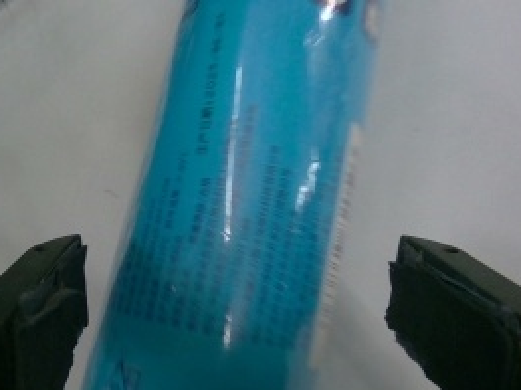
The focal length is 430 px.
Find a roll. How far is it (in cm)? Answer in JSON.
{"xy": [248, 226], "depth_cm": 9.4}
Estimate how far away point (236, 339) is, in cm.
9.1
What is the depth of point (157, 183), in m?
0.10
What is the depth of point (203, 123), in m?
0.10
